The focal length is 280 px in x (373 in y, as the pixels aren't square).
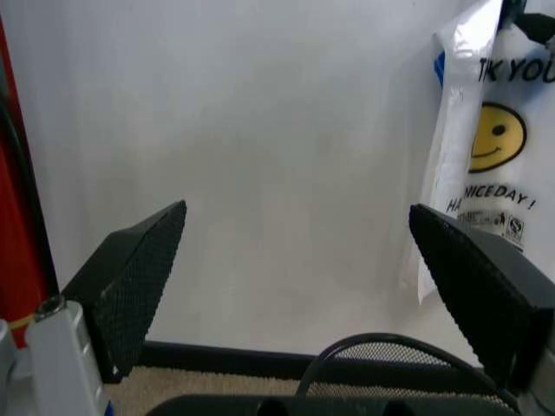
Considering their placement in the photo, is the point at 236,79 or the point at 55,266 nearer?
the point at 236,79

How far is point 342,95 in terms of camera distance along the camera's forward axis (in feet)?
1.496

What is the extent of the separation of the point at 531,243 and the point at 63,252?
2.892 feet

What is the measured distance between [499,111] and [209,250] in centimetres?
52.9

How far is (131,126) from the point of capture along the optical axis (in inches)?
18.89

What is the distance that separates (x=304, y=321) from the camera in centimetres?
56.8

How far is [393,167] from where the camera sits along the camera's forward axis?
0.483 m

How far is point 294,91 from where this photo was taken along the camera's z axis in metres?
0.457

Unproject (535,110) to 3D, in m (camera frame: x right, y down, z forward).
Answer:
(0.416, -0.121, 0.450)

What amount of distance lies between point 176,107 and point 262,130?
14.6cm

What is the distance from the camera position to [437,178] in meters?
0.403

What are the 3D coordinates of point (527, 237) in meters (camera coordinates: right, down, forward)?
(0.452, 0.035, 0.503)

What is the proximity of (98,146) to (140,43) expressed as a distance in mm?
156

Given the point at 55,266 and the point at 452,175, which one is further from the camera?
the point at 55,266

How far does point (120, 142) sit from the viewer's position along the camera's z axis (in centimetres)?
48.8

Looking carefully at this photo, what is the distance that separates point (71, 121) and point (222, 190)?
274 millimetres

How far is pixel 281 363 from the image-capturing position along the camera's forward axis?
1.936 ft

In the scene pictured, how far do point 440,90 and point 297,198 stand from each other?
0.873 feet

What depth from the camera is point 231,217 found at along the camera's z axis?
1.694 ft

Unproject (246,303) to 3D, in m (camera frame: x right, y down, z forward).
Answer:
(-0.059, 0.139, 0.563)
